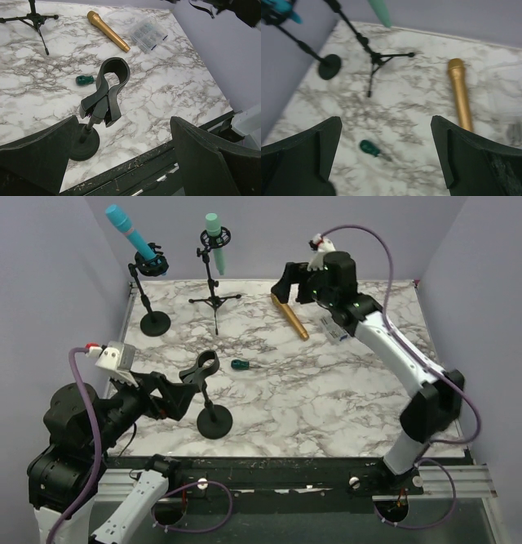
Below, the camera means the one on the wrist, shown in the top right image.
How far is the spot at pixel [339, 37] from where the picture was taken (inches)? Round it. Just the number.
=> 26
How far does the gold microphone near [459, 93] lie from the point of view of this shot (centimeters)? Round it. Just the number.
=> 39
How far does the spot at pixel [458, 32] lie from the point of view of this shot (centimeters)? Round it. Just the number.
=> 48
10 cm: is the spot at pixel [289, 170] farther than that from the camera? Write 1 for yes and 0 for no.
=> 0
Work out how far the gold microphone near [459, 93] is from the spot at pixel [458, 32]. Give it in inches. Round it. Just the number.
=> 8
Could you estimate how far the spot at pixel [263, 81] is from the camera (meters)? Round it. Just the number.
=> 0.58
